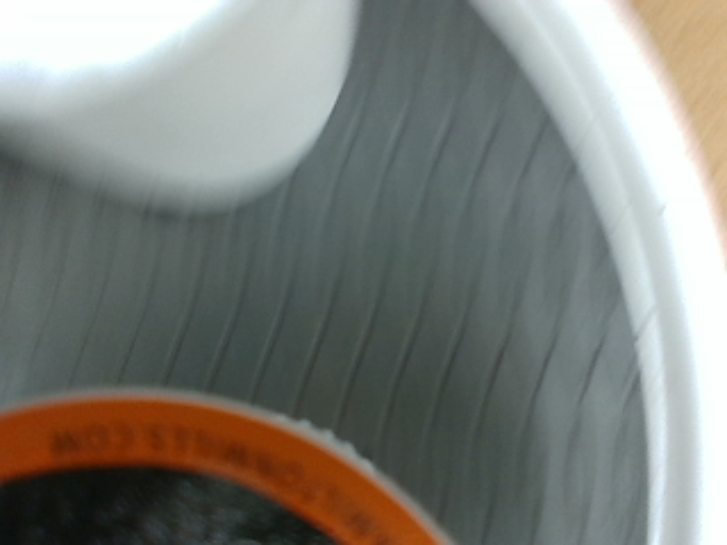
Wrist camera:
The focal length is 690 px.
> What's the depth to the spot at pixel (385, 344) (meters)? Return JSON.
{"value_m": 0.15}
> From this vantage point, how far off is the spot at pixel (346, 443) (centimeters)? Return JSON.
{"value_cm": 15}
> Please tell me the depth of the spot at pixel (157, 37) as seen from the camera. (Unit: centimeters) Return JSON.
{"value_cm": 14}
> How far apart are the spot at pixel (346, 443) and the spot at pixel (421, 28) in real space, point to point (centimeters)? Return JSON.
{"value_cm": 9}
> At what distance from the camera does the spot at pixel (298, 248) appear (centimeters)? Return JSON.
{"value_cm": 15}
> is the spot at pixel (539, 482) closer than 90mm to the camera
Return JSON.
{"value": false}
